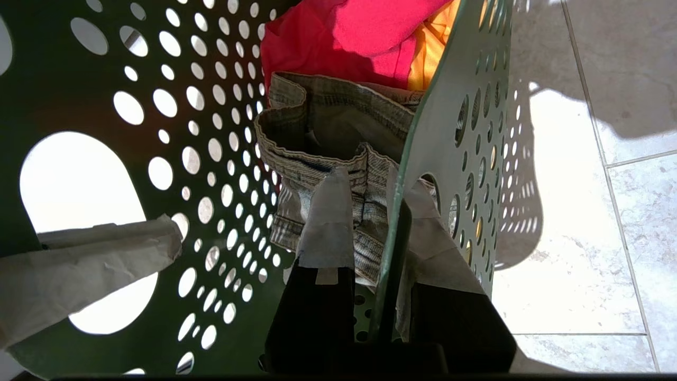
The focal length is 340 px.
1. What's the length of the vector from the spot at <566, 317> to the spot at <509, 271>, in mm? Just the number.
81
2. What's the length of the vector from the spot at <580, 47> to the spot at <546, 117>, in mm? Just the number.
64
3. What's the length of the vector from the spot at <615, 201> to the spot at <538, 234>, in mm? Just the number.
78
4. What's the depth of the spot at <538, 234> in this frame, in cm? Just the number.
37.1
